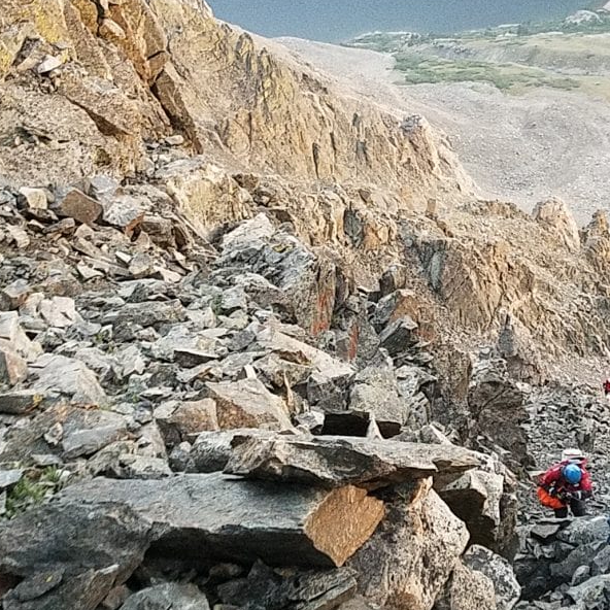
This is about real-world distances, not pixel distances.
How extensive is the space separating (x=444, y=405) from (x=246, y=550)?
1117cm

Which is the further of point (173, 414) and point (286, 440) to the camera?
point (173, 414)

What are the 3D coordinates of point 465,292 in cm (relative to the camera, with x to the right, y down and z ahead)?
(554, -45, 2824)

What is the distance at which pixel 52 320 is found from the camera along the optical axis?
9.61 metres

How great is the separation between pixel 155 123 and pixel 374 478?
1378 centimetres

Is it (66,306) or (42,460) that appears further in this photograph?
(66,306)

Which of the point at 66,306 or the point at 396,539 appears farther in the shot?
the point at 66,306

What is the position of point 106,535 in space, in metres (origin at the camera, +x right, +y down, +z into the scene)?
(-1.11, 1.30, 5.11)

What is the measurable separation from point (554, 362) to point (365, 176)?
591 inches

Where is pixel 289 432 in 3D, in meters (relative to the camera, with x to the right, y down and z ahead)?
(-0.11, 1.08, 7.40)

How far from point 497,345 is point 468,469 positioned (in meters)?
20.0

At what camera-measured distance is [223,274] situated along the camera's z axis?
41.8 ft

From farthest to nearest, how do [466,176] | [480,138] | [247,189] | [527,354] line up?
1. [480,138]
2. [466,176]
3. [527,354]
4. [247,189]

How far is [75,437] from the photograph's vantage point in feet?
22.3

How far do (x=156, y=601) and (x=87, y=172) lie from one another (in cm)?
1075

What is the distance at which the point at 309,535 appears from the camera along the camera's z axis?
5182mm

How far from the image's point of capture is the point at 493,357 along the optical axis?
25.6 m

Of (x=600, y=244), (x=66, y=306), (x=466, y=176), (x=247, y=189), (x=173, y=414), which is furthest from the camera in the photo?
(x=466, y=176)

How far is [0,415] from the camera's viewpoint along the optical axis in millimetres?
7230

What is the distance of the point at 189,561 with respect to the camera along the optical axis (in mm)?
5397

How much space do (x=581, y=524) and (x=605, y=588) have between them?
3.47 meters

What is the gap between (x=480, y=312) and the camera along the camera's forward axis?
92.8 feet

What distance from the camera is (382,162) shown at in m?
41.1
